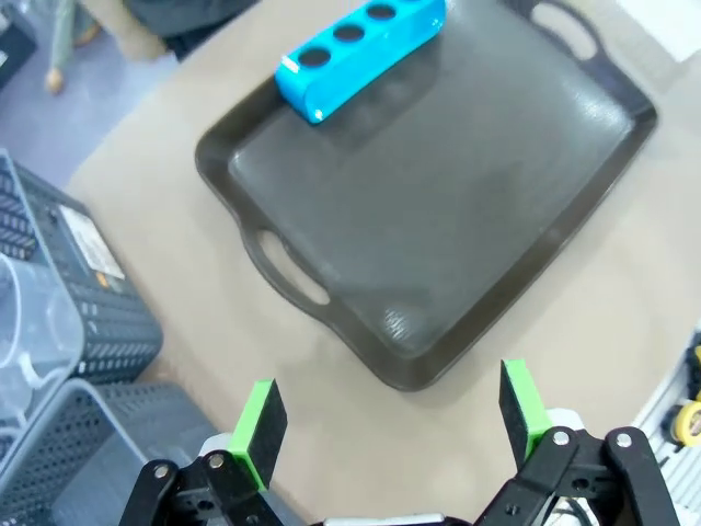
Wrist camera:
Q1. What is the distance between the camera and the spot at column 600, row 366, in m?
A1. Estimated at 0.306 m.

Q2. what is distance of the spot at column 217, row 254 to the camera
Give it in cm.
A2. It's about 34.3 cm away.

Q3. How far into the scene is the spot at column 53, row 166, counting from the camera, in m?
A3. Somewhere near 1.403 m.

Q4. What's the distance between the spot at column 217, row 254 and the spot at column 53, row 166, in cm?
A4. It's about 169.5 cm.

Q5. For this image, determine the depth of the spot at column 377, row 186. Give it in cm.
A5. Looks like 33.6 cm.

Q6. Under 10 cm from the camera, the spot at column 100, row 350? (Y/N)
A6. N

